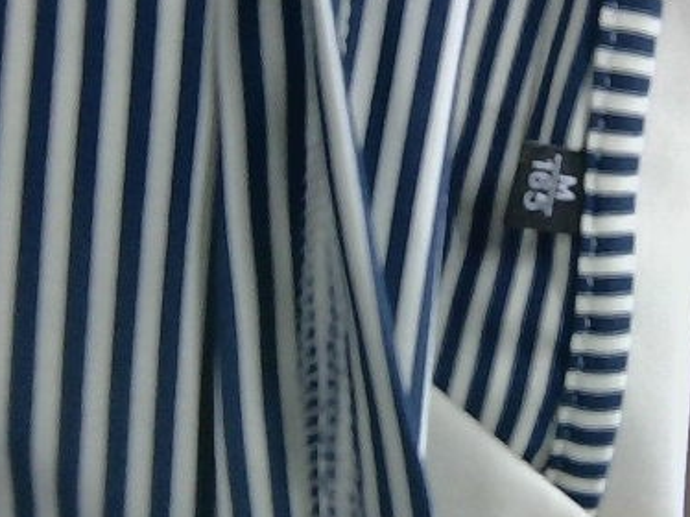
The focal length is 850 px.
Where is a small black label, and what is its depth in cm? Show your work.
Position in the image: (545, 200)
Edge pixels: (540, 229), (554, 147)
Apparent size = √((554 − 540)² + (229 − 147)²) = 83 px
True size ≈ 1.4 cm
Distance from the camera = focal length × true size / apparent size = 850 × 1.4 / 83 = 14.3 cm
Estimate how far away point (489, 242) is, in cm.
14.4
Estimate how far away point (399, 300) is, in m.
0.133
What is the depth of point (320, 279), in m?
0.130
